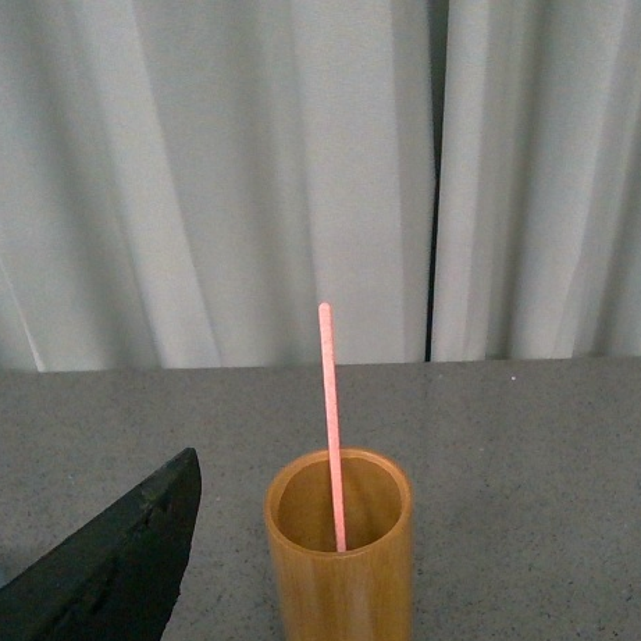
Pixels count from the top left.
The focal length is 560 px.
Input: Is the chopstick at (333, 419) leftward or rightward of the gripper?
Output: left
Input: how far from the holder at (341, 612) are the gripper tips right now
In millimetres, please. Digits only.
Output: 219
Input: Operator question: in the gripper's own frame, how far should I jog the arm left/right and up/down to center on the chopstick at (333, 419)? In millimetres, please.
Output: left 33, down 135
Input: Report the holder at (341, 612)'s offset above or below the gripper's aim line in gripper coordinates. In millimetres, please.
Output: down 193
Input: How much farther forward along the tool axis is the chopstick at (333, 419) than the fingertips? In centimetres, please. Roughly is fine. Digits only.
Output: 19
